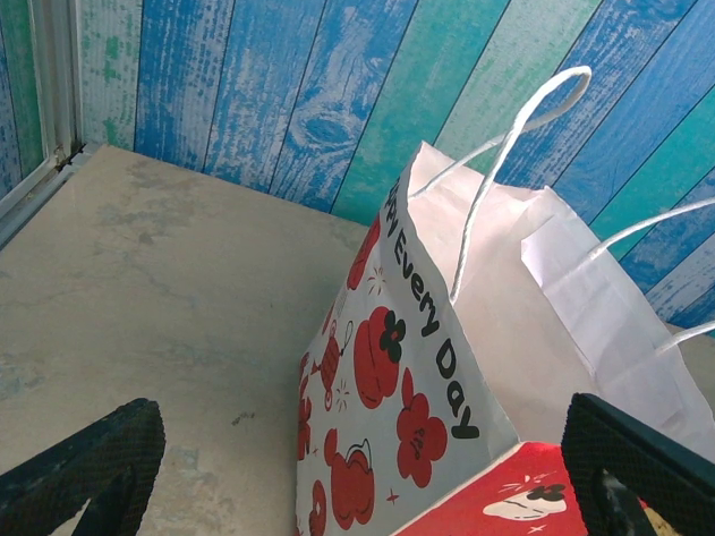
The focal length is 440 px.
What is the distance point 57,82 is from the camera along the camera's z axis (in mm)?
520

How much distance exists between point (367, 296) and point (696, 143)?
0.58 meters

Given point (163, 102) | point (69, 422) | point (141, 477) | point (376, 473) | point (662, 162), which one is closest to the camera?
point (141, 477)

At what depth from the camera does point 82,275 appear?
432mm

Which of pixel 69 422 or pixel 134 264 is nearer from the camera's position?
pixel 69 422

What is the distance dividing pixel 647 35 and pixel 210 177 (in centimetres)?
56.8

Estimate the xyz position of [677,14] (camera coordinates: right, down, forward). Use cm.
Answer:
(35.9, -28.5, 48.9)

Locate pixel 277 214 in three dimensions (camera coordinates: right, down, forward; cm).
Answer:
(-11.0, -7.3, 60.5)

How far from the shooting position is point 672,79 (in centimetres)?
53.5

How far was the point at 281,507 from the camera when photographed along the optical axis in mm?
353

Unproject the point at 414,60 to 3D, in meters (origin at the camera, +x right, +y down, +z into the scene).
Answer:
(0.068, -0.249, 0.528)

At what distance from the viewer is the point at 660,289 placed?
763 millimetres

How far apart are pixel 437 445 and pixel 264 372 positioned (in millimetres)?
276

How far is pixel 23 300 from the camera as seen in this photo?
0.39 m

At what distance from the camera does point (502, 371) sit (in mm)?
346

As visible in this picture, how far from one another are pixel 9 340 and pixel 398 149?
0.47 meters

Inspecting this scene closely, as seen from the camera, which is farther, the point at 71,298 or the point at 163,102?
the point at 163,102

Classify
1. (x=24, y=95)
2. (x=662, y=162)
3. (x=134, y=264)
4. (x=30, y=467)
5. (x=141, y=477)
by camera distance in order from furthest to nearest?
(x=662, y=162), (x=24, y=95), (x=134, y=264), (x=141, y=477), (x=30, y=467)

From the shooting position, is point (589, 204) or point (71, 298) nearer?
point (71, 298)

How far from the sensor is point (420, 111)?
1.866ft

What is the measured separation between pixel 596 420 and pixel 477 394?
86mm

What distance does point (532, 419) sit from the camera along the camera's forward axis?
0.31 metres

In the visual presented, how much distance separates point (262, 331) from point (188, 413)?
11.3 centimetres
